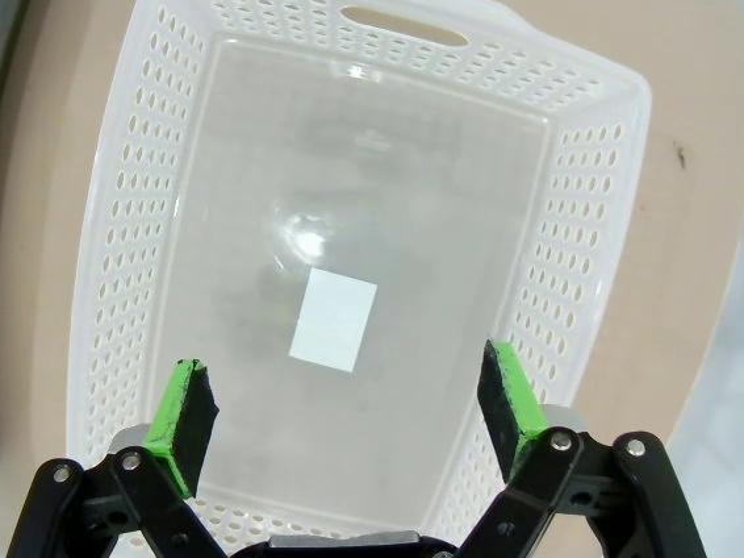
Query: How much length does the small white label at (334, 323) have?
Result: 51 mm
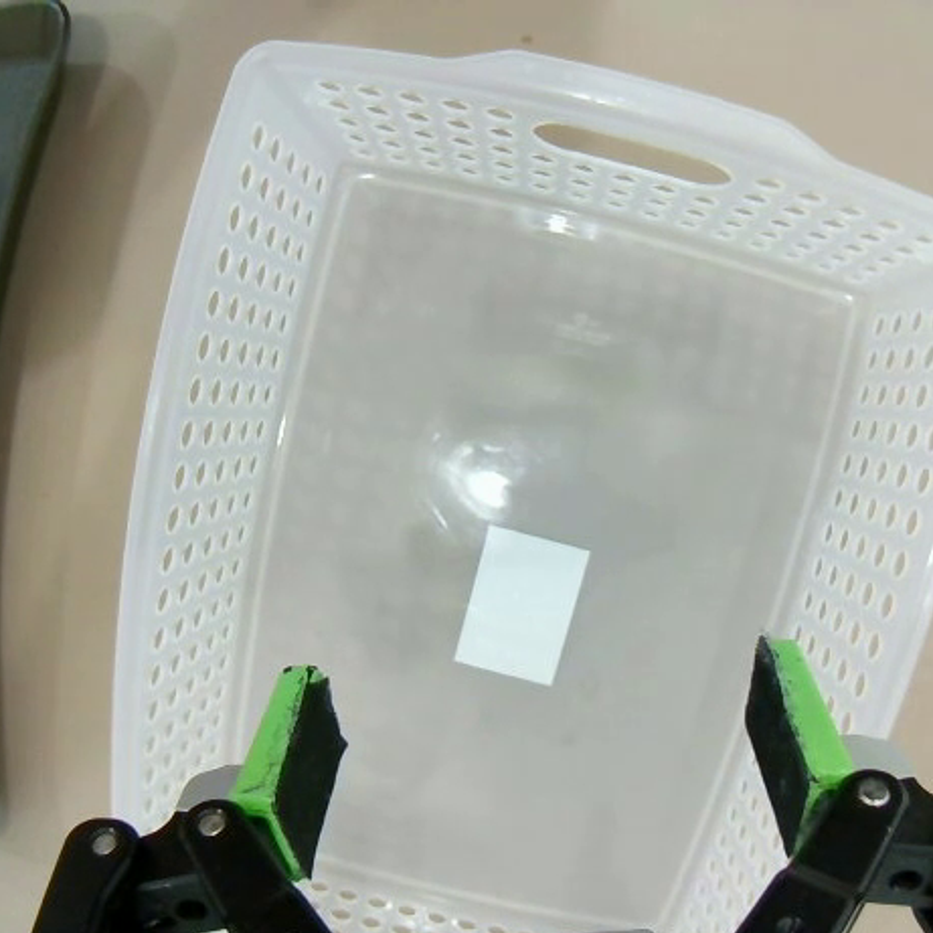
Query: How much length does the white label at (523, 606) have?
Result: 51 mm
